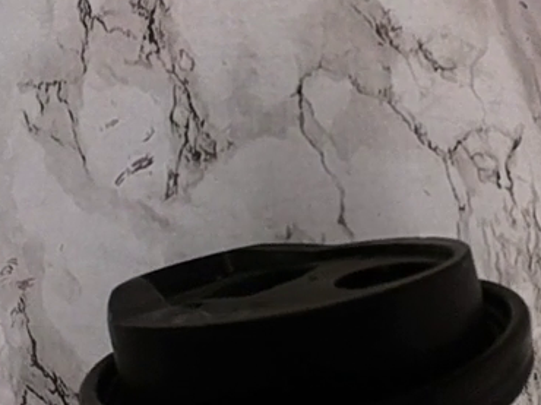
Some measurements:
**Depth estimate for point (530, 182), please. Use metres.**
Estimated at 0.189 metres.

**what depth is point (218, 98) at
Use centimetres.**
Roughly 15.2 centimetres from the viewpoint.

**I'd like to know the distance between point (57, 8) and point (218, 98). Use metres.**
That's roughly 0.059 metres.

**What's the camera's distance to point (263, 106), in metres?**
Around 0.156 metres.

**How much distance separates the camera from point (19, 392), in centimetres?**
11.7 centimetres.

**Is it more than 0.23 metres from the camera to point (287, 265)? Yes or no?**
No

